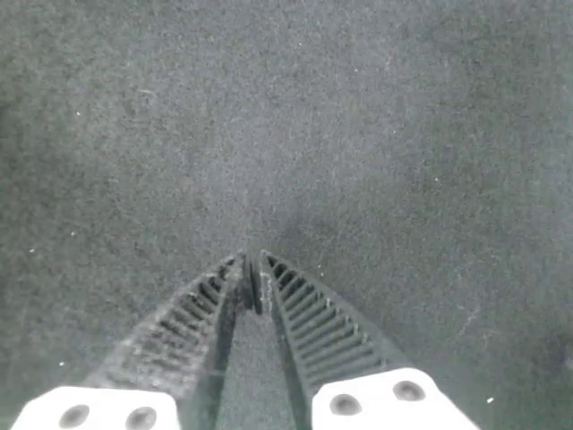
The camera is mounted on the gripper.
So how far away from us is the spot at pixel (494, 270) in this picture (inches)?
6.0 in
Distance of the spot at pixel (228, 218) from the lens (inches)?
5.8 in
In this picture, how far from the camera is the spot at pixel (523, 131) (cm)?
15.4 cm
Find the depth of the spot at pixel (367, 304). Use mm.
148 mm
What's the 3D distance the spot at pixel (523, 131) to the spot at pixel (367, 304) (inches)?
3.5 in
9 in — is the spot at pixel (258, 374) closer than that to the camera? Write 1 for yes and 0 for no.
1
